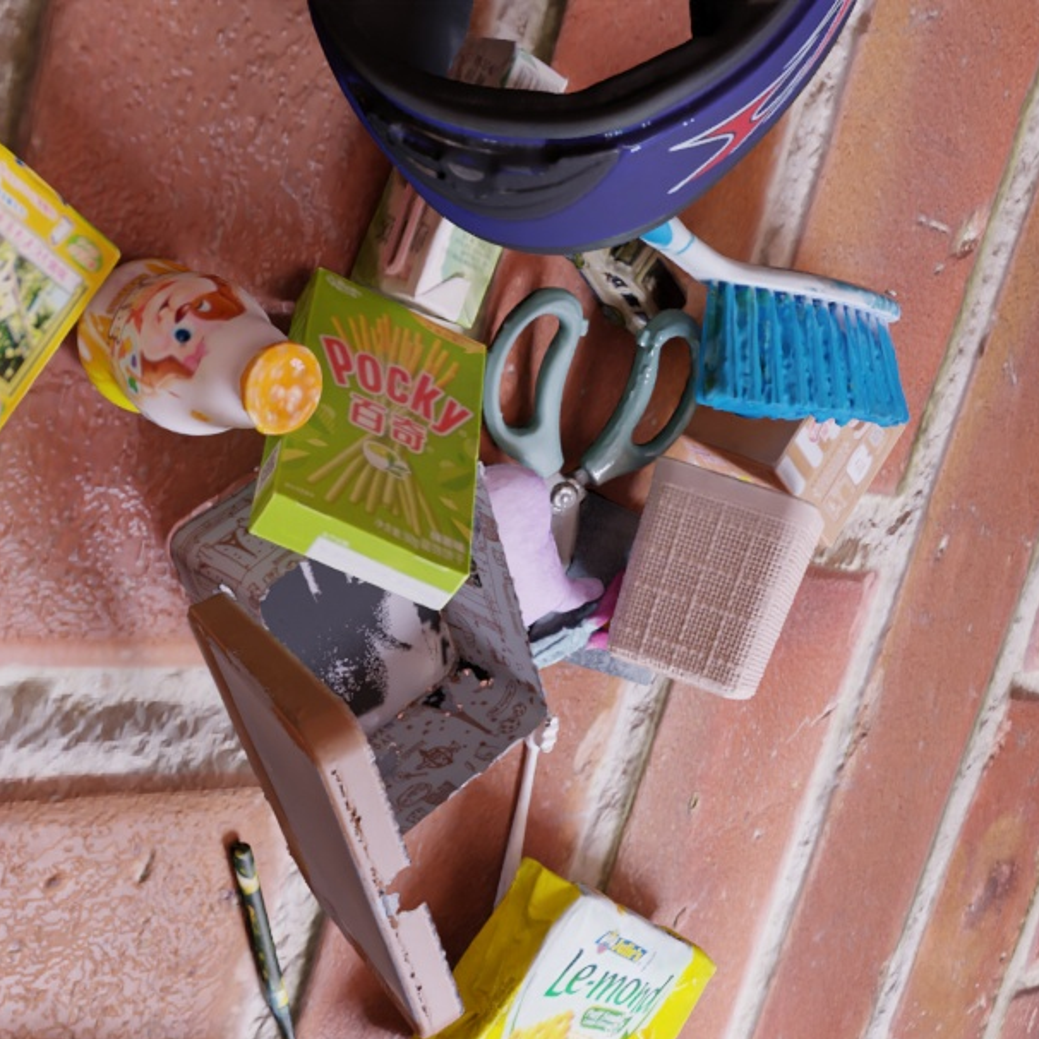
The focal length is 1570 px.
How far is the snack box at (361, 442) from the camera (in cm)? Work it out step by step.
Endpoints: (410, 310), (350, 576)
Real size ≈ 11.4 cm
Size in the image = √((410 - 350)² + (576 - 310)²) = 273 px
Depth = focal length × real size / size in the image = 1570 × 11.4 / 273 = 65.6 cm
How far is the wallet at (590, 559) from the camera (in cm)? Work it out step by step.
Endpoints: (592, 491), (611, 676)
Real size ≈ 10.9 cm
Size in the image = √((611 - 592)² + (676 - 491)²) = 186 px
Depth = focal length × real size / size in the image = 1570 × 10.9 / 186 = 92.0 cm
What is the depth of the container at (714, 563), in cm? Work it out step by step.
Endpoints: (742, 480), (674, 680)
Real size ≈ 11.6 cm
Size in the image = √((742 - 674)² + (680 - 480)²) = 211 px
Depth = focal length × real size / size in the image = 1570 × 11.6 / 211 = 86.3 cm
